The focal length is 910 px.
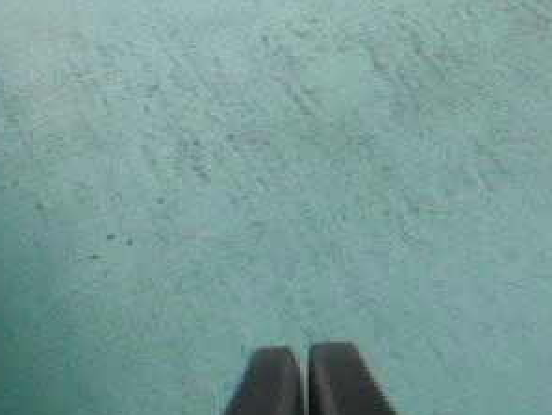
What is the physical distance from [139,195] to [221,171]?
0.041 metres

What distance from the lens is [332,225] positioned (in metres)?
0.407

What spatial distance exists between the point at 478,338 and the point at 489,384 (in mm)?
21

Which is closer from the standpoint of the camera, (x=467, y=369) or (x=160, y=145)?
(x=467, y=369)

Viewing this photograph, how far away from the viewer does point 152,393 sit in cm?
35.4

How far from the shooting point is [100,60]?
0.529 m

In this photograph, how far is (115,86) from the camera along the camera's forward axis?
1.668ft

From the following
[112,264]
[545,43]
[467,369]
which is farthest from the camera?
[545,43]

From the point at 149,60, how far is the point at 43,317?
18.9 centimetres

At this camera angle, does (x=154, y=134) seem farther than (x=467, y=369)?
Yes

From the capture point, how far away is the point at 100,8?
571mm

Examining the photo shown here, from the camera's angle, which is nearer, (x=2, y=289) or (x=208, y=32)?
(x=2, y=289)

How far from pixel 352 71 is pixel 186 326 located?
0.186 meters

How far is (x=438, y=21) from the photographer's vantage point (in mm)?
515

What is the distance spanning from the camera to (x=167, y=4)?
565 millimetres

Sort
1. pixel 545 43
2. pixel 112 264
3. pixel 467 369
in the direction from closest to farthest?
pixel 467 369 → pixel 112 264 → pixel 545 43

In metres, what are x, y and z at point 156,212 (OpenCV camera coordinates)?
(-0.056, 0.002, 0.428)

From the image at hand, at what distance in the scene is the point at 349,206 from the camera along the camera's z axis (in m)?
0.414

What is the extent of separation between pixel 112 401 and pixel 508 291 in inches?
6.33

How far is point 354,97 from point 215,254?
124mm

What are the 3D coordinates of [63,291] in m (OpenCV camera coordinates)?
(-0.091, 0.036, 0.398)

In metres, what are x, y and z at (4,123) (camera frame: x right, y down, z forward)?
(-0.146, -0.046, 0.495)

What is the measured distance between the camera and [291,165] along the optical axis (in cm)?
44.0
